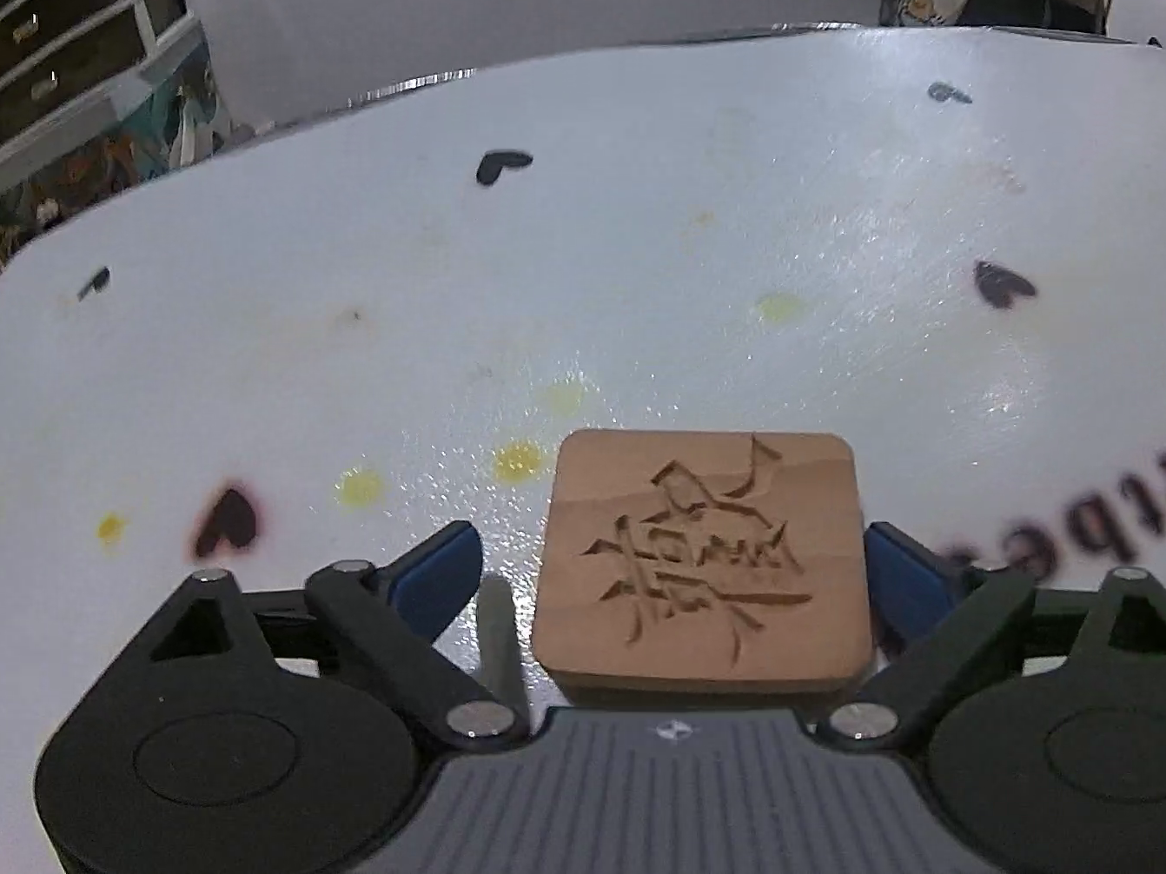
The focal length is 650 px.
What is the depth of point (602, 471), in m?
0.155
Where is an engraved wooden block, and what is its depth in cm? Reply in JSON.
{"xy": [699, 559], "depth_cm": 14.2}
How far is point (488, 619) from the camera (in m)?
0.157
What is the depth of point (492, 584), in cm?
16.3
